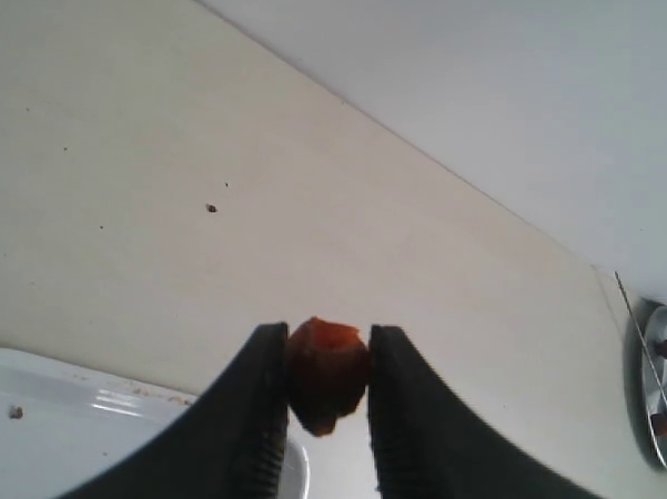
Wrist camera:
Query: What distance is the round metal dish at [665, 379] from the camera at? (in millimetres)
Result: I'd say 705 millimetres.
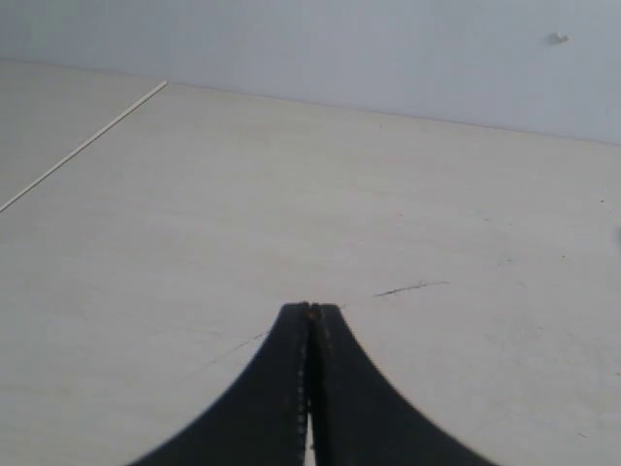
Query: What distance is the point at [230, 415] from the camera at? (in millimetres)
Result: I'd say 70 millimetres.
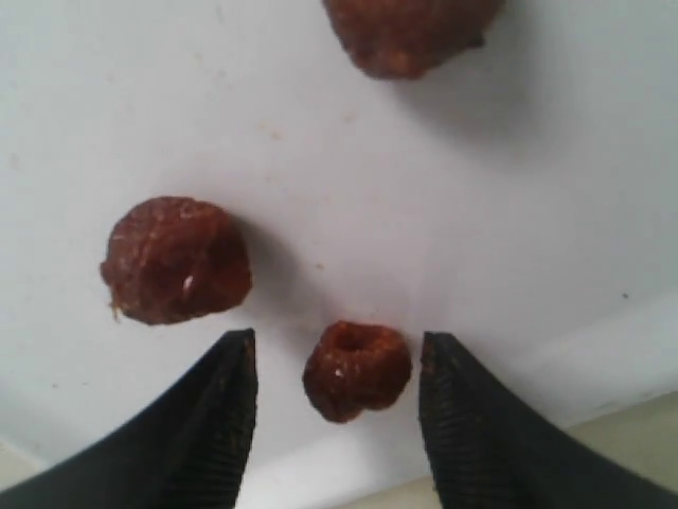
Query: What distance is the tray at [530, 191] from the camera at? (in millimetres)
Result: I'd say 102 millimetres.
